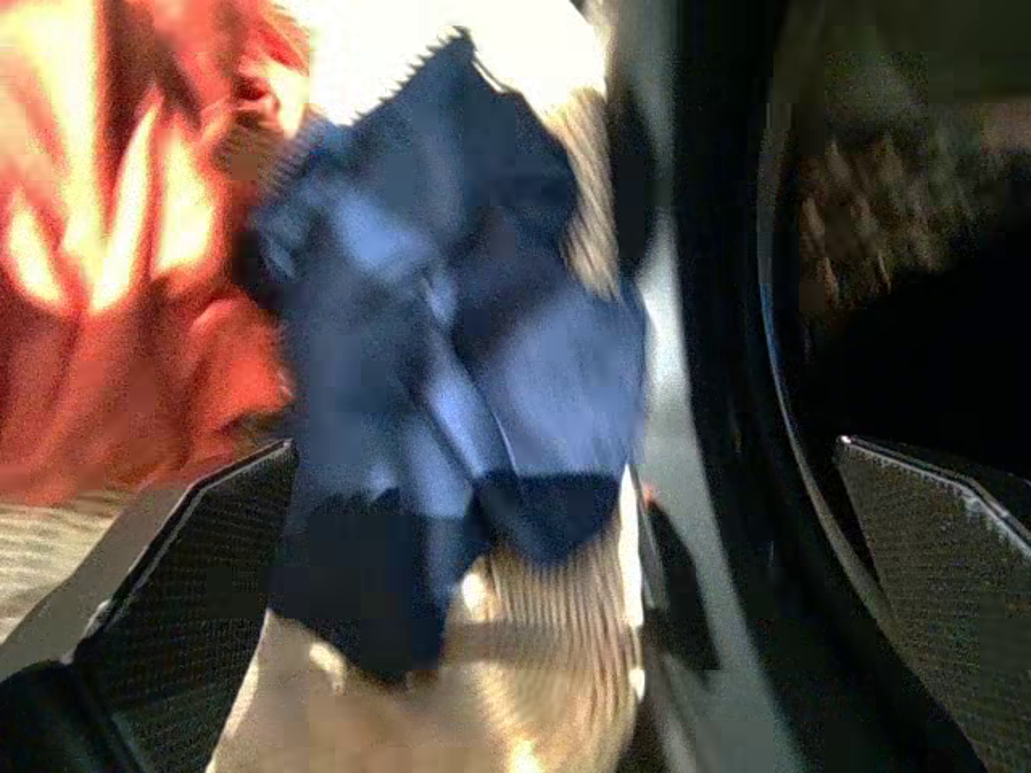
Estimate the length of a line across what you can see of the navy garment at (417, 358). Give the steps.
Actual size ≈ 11.3 cm
Opposite edges: (293, 369), (643, 339)
Size in pixels = √((643 − 293)² + (369 − 339)²) = 351 px
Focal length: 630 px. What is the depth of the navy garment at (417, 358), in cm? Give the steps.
Distance from the camera = focal length × actual size / size in pixels = 630 × 11.3 / 351 = 20.3 cm
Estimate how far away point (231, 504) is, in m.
0.084
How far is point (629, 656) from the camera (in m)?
0.205
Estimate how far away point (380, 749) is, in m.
0.196
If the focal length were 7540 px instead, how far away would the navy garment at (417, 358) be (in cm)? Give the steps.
Distance from the camera = focal length × actual size / size in pixels = 7540 × 11.3 / 351 = 242.7 cm
